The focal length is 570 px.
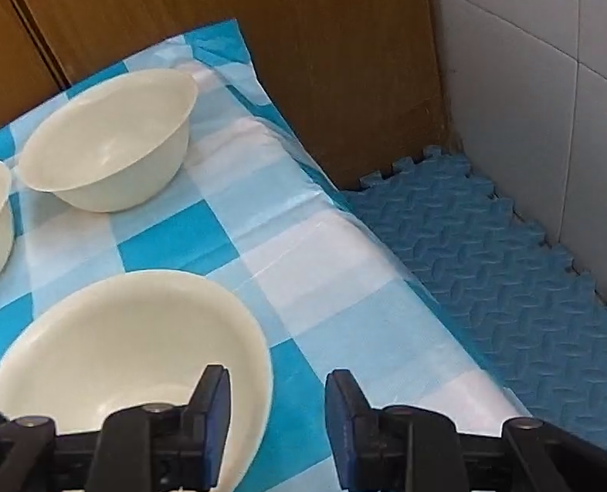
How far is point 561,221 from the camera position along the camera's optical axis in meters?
0.57

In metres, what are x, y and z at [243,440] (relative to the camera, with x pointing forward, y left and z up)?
(0.164, 0.017, -0.058)

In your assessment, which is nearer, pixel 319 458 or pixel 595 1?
pixel 319 458

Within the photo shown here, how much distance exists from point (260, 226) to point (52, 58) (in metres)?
0.28

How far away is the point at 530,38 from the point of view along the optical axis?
1.540 ft

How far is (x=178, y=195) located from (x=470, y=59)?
1.296 ft

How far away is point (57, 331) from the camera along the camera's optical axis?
0.21 meters

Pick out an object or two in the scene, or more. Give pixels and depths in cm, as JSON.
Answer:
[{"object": "blue foam floor mat", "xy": [539, 283], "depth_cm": 56.7}]

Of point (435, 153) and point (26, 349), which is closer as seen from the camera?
point (26, 349)

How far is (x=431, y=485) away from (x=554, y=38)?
465 mm

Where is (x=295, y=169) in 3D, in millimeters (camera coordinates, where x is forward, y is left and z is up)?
(318, 4, 43)

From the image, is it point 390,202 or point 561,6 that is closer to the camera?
point 561,6

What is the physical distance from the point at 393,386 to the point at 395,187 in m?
0.51

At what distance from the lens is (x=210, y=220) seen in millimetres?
304

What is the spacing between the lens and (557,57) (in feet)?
1.47

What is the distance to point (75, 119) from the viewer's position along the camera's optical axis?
0.35 metres

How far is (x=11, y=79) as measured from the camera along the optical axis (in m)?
0.43

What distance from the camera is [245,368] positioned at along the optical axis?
18.6 centimetres
